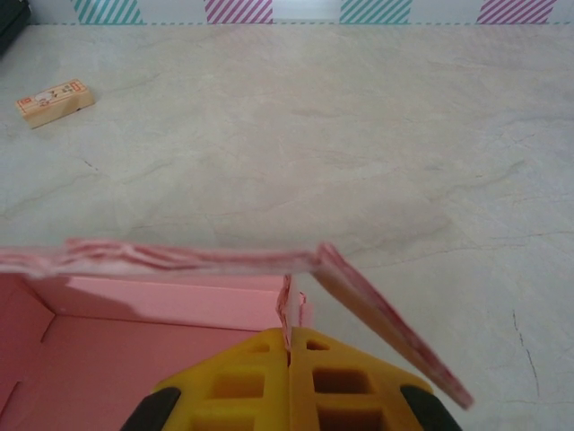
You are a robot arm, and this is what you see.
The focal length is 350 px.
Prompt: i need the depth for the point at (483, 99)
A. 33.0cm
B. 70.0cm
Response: A

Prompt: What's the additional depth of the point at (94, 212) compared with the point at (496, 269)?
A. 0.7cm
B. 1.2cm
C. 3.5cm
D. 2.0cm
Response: C

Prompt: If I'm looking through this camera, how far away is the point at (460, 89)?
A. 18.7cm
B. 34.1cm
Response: B

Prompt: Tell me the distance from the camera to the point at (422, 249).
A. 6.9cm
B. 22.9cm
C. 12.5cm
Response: B

